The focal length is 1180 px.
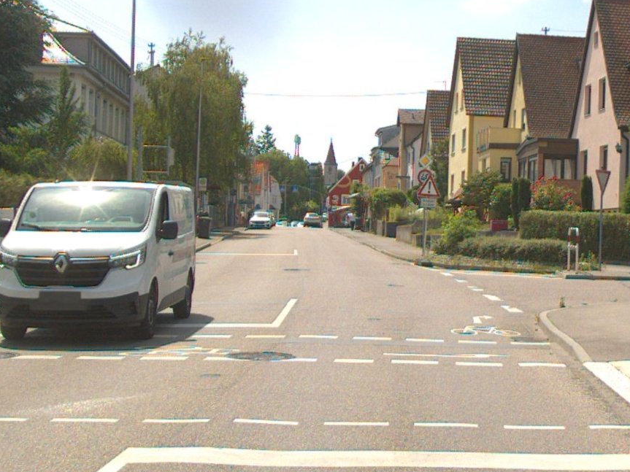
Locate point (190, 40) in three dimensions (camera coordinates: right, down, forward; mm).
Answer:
(-7661, -11602, 74165)

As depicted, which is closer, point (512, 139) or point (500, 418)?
point (500, 418)

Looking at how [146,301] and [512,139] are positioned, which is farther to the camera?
[512,139]

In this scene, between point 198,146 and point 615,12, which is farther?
point 198,146

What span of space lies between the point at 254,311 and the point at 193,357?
6585 millimetres

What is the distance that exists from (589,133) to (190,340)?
38925mm

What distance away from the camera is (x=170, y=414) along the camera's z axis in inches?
389

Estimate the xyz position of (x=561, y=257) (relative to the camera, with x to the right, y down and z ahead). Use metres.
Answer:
(7.60, 0.64, 35.78)

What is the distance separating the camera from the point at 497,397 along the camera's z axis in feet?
35.2

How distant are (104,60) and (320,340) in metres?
60.7

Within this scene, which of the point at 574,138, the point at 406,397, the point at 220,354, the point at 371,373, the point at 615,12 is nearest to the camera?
the point at 406,397

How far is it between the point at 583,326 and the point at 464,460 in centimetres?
954

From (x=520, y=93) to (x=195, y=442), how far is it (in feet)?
200

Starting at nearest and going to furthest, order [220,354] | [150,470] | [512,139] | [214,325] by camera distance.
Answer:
[150,470]
[220,354]
[214,325]
[512,139]

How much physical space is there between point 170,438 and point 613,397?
4176 millimetres

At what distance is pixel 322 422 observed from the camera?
9530 mm

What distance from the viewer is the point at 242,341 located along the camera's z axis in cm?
1572

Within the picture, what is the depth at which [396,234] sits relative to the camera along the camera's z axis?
68827mm

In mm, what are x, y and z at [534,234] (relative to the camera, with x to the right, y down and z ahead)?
(8160, -42, 43328)

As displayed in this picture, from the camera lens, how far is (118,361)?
537 inches

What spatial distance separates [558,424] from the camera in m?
9.28

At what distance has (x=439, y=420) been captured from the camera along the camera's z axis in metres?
9.47

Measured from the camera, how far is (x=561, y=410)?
9893mm
